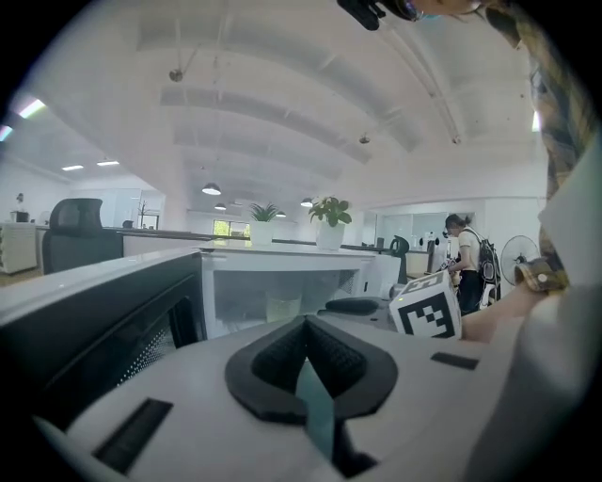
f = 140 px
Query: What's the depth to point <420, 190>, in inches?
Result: 110.3 inches
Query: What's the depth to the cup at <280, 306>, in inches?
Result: 10.5 inches
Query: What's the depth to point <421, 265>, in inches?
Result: 71.2 inches
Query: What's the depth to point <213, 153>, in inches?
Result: 129.6 inches
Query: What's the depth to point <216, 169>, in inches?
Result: 155.6 inches
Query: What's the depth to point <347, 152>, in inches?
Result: 135.9 inches
